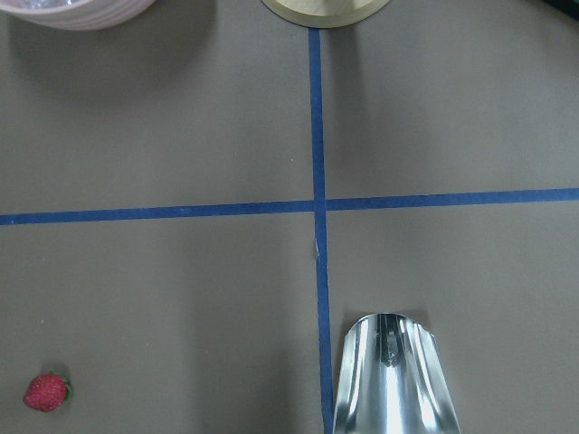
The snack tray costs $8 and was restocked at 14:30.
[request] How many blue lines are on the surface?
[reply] Two blue lines.
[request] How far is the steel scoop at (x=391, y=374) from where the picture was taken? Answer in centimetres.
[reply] about 32.7 centimeters
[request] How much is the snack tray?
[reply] The snack tray costs $8.
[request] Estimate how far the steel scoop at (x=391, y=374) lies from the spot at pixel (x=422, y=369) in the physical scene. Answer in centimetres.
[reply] about 2.6 centimeters
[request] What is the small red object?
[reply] It looks like a strawberry.
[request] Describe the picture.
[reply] A grey surface marked with a blue cross holds a strawberry at the lower left, a shiny metal object at the bottom, and parts of a pale bowl and a round beige item at the top.
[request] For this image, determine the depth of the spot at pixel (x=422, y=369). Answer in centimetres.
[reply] about 32.8 centimeters
